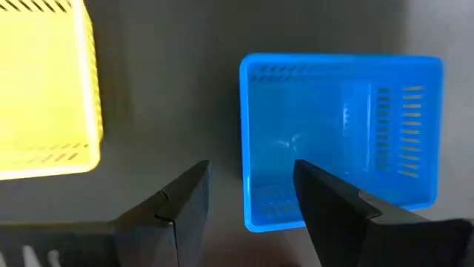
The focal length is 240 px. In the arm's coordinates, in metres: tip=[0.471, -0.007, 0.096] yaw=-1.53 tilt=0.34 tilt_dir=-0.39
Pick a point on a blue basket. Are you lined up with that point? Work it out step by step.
Blue basket: pixel (341, 137)
Spot straight below the gripper: (243, 159)
Offset right in the picture ≈ 0.103 m
Offset up in the picture ≈ 0.009 m
Picture right, in the arm's axes = (cos(yaw), sin(yaw)) = (cos(-1.53), sin(-1.53)) = (0.041, -0.999)
Picture up, in the arm's axes = (-sin(yaw), cos(yaw)) = (0.999, 0.041)
Move = offset right * picture right + offset up * picture up = 0.103 * (0.041, -0.999) + 0.009 * (0.999, 0.041) = (0.013, -0.103) m
Goal = tip + move = (0.471, -0.007) + (0.013, -0.103) = (0.484, -0.110) m
Distance to move = sqrt(0.013^2 + (-0.103)^2) = 0.104 m
Lined up (within 0.02 m)? 0.104 >= 0.02, so no
